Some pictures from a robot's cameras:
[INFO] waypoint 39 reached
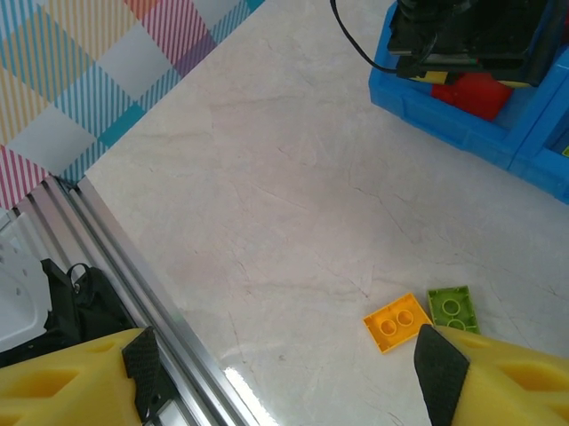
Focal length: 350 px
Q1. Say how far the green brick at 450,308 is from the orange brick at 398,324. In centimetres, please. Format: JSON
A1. {"result_cm": 4.4}

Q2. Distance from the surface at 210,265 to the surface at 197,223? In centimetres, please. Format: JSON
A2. {"result_cm": 5.8}

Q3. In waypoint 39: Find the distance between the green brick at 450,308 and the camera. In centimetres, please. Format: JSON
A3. {"result_cm": 28.1}

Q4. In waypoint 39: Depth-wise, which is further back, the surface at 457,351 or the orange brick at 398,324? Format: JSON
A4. {"result": "orange brick at 398,324"}

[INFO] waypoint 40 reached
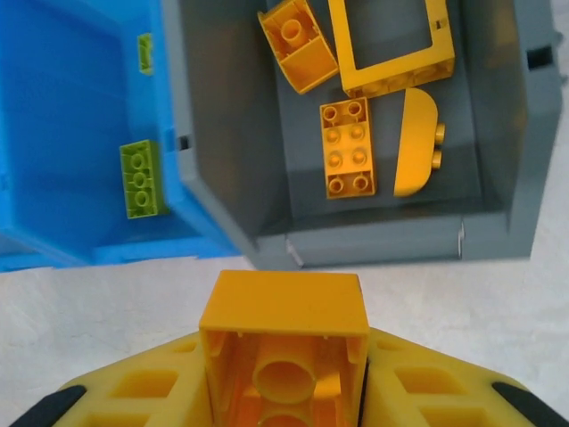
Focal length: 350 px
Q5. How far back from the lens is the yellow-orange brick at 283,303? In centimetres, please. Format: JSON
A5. {"result_cm": 7.0}

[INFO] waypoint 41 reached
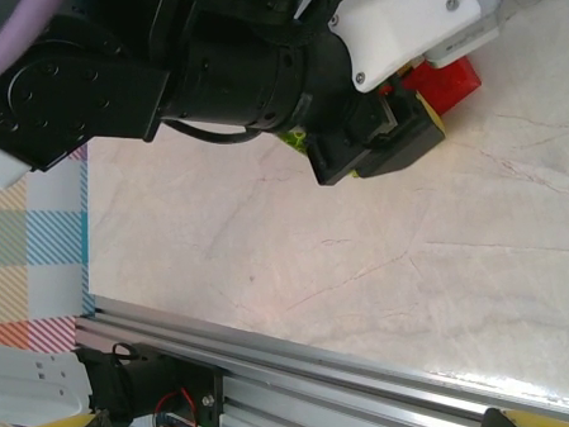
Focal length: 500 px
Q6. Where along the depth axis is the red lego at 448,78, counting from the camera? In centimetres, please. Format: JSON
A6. {"result_cm": 32.5}

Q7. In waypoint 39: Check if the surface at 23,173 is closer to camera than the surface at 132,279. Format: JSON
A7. {"result": false}

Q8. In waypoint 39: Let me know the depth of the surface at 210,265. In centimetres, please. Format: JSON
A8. {"result_cm": 39.0}

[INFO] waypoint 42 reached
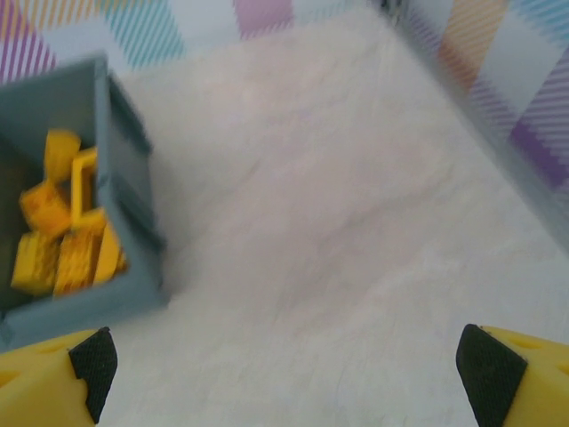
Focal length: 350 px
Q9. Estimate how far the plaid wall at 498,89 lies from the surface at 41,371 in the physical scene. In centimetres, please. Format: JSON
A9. {"result_cm": 51.9}

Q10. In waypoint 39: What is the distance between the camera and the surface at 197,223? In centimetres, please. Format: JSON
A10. {"result_cm": 41.9}

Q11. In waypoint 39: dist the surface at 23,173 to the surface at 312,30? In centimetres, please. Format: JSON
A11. {"result_cm": 47.8}

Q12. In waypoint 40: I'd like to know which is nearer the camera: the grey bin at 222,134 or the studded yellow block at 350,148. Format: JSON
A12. {"result": "grey bin"}

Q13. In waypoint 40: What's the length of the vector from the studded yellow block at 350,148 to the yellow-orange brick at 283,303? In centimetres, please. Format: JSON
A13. {"result_cm": 17.6}

